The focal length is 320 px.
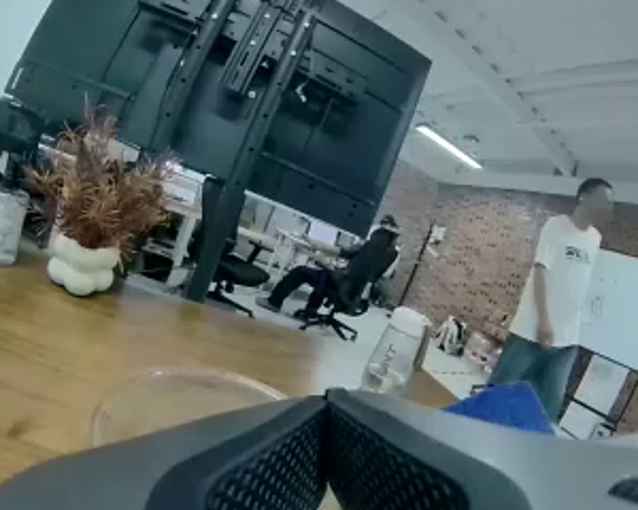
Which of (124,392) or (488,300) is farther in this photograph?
(488,300)

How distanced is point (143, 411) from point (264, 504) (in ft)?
0.933

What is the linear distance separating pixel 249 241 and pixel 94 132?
2333 millimetres

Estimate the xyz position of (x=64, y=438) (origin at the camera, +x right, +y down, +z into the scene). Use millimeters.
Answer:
(-216, 159, 213)

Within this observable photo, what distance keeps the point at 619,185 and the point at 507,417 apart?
433.7 centimetres

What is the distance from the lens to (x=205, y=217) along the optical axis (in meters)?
2.280

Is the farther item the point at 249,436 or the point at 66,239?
the point at 66,239

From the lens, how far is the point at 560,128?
285.5cm

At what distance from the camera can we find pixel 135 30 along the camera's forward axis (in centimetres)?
70.7

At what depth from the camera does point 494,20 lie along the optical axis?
194.9 centimetres

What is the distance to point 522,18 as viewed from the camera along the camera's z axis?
1.787 meters

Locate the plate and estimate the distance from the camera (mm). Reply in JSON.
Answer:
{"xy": [181, 394], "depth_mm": 341}

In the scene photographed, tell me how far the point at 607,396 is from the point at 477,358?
1.505 metres

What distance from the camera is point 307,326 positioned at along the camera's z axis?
2976 millimetres

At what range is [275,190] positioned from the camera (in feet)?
2.898

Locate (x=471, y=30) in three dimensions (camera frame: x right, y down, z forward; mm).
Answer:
(1271, -1869, 2187)

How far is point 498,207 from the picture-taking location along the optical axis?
13.638 ft

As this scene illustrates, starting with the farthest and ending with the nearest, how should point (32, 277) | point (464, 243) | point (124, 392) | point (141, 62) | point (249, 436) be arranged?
point (464, 243), point (141, 62), point (32, 277), point (124, 392), point (249, 436)
